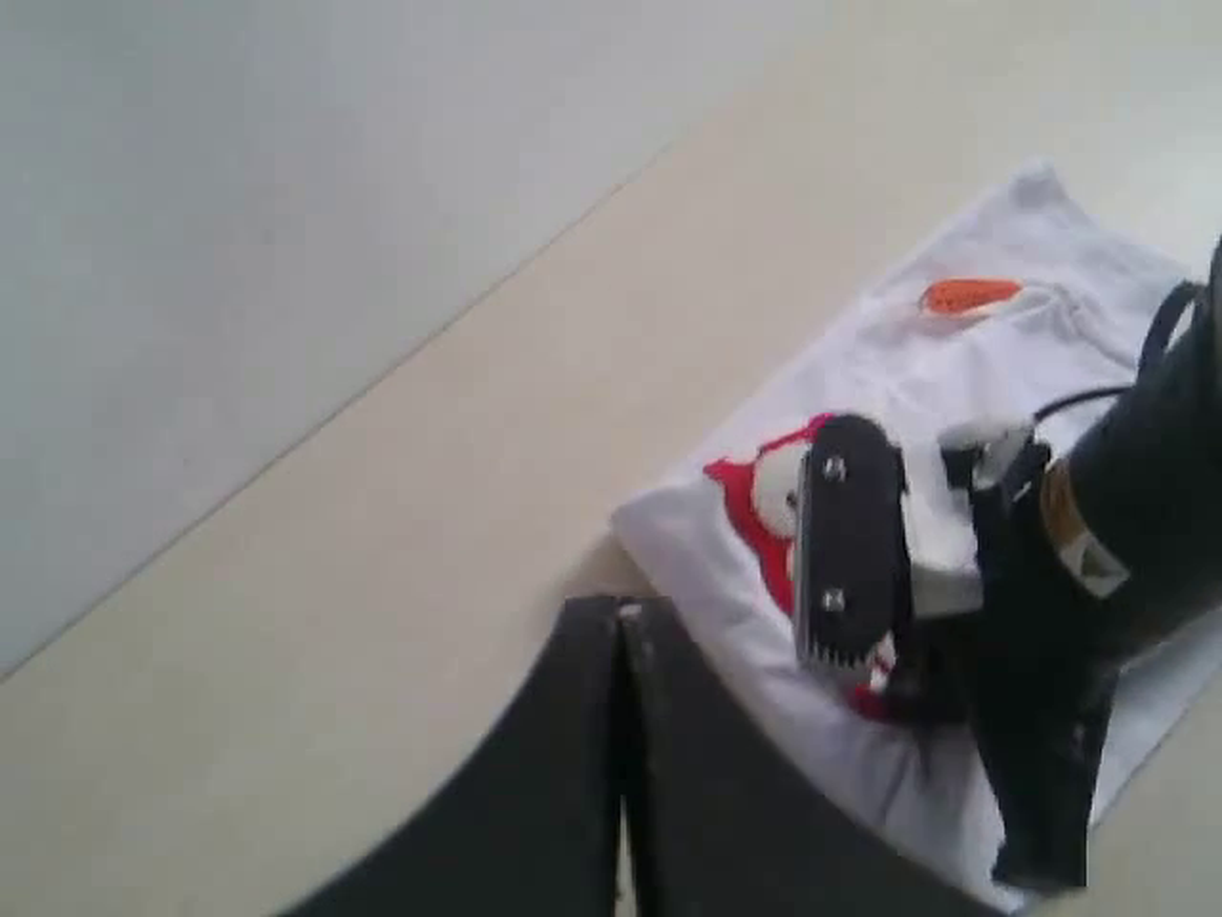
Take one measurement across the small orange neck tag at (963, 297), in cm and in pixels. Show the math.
Physical span ≈ 4.7 cm
Endpoints: (923, 297), (1012, 297)
Span in pixels = 1012 − 923 = 89 px
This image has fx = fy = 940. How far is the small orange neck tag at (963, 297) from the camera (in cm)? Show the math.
Distance from the camera = focal length × physical span ÷ span in pixels = 940 × 4.7 ÷ 89 = 49.6 cm
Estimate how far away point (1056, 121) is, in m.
0.609
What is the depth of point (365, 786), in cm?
41.4
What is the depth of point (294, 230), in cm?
44.0
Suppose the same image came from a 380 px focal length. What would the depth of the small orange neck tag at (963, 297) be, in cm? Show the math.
Distance from the camera = focal length × physical span ÷ span in pixels = 380 × 4.7 ÷ 89 = 20.1 cm
